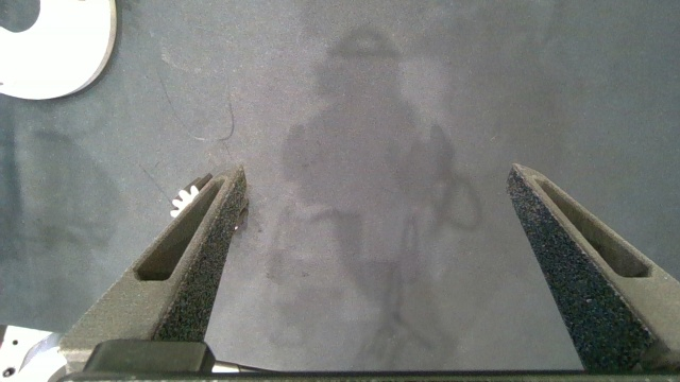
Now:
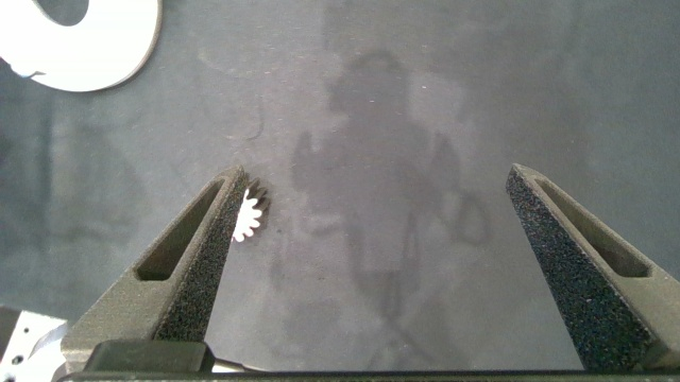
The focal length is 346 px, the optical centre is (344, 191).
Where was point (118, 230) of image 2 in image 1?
[96, 239]
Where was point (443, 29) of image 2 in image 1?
[412, 16]
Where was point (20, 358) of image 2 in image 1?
[11, 370]
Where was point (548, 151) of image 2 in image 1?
[526, 136]
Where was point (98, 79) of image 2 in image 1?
[57, 85]
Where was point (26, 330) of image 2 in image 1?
[14, 342]
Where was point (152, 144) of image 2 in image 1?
[122, 150]
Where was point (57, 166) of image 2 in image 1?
[26, 177]
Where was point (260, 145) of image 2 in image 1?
[234, 145]
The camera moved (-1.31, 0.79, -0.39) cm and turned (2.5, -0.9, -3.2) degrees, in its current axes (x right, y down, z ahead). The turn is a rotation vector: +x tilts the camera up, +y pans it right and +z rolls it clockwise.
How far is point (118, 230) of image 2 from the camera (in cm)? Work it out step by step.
Match in image 1: (96, 239)
Lens distortion: small
With the camera's turn undone = (96, 239) rotated by (-2.5, 0.9, 3.2) degrees = (100, 240)
Parallax in x = 100 − 118 = -18 px
Pixels from centre = 100 − 344 = -244 px
Depth = (focal length × move right − pixels from centre × move ahead) ÷ parallax = (346 × (-1.31) − (-244) × (-0.39)) ÷ (-18) = (-453.26 − 95.16) ÷ (-18) = -548.42 ÷ (-18) = 30.5 cm
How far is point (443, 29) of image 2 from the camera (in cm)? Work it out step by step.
Match in image 1: (412, 16)
Lens distortion: small
With the camera's turn undone = (412, 16) rotated by (-2.5, 0.9, 3.2) degrees = (425, 38)
Parallax in x = 425 − 443 = -18 px
Pixels from centre = 425 − 344 = 81 px
Depth = (focal length × move right − pixels from centre × move ahead) ÷ parallax = (346 × (-1.31) − 81 × (-0.39)) ÷ (-18) = (-453.26 − (-31.59)) ÷ (-18) = -421.67 ÷ (-18) = 23.4 cm
